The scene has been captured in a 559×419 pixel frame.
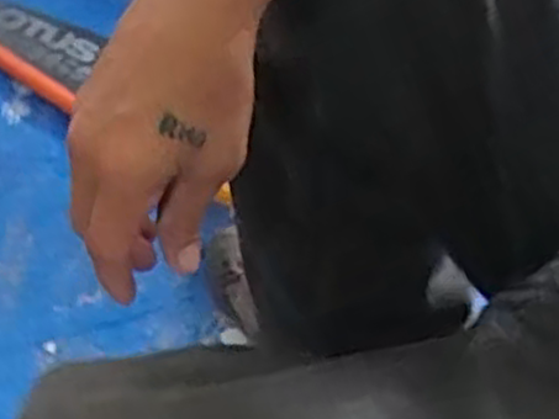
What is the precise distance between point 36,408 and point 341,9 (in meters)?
0.268

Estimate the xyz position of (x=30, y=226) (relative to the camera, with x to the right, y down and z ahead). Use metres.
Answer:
(-0.226, 0.016, 0.799)

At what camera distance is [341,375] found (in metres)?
0.458

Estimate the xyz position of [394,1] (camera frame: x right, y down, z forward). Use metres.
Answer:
(0.056, -0.106, 0.472)

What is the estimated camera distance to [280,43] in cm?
46.6

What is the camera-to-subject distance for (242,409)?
455 millimetres

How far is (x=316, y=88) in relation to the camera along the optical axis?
19.63 inches

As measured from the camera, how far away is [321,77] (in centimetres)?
49.4

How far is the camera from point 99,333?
0.759 m

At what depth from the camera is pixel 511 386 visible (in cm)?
43.2

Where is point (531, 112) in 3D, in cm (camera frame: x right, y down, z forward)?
(12.6, -5.0, 49.3)

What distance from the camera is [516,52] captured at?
48.4 centimetres

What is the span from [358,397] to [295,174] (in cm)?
14.3

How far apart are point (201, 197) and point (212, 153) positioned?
2.4cm

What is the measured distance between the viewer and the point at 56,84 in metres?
0.892

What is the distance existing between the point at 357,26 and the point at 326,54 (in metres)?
0.021

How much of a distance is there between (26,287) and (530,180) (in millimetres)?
451
